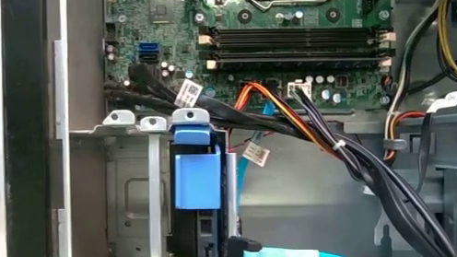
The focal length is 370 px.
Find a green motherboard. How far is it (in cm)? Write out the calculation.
Location: (146, 10)
Edges: (106, 17), (390, 17)
Apparent size = 390 - 106 = 284 px
Real size ≈ 24.0 cm
Distance from the camera = focal length × real size / apparent size = 370 × 24.0 / 284 = 31.3 cm
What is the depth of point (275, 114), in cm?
26.9
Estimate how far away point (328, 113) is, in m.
0.319
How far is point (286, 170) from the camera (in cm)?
32.9
